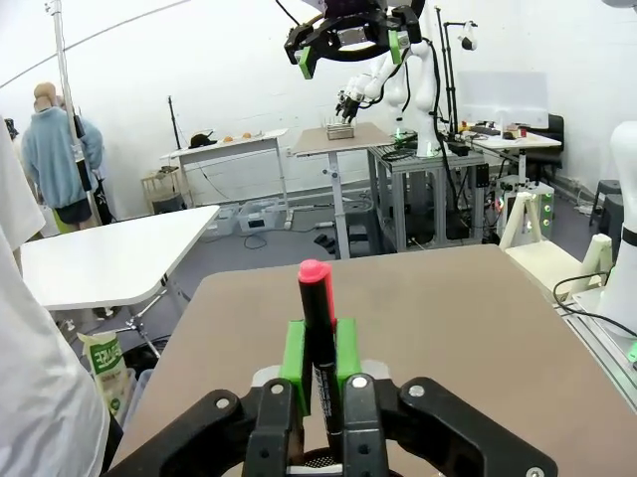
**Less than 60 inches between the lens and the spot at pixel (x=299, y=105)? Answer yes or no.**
no

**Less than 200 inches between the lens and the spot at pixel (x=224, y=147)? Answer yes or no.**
yes

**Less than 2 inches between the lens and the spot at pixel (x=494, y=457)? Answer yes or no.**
no

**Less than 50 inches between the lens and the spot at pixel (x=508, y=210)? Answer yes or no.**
no

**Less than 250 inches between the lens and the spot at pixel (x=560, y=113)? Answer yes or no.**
yes

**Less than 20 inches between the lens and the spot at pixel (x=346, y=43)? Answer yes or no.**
yes

